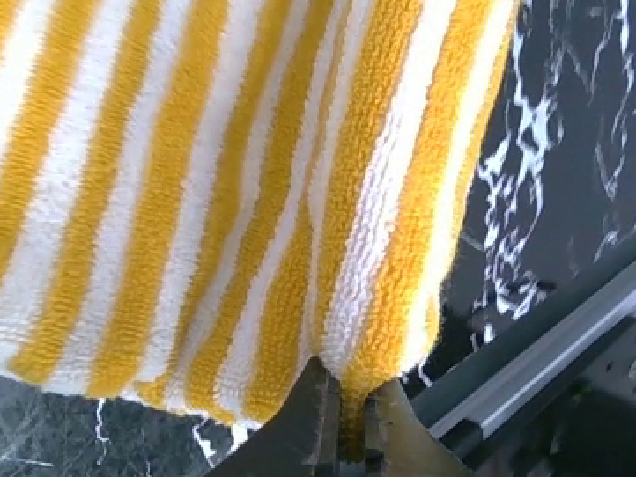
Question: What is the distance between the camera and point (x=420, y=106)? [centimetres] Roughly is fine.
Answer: ~14 cm

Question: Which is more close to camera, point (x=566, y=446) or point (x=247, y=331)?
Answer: point (x=247, y=331)

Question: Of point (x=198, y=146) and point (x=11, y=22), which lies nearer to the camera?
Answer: point (x=11, y=22)

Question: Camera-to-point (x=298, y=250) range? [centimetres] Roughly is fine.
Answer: ~17 cm

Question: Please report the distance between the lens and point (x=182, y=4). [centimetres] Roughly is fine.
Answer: ~19 cm

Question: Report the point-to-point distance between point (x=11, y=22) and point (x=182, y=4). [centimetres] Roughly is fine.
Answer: ~4 cm

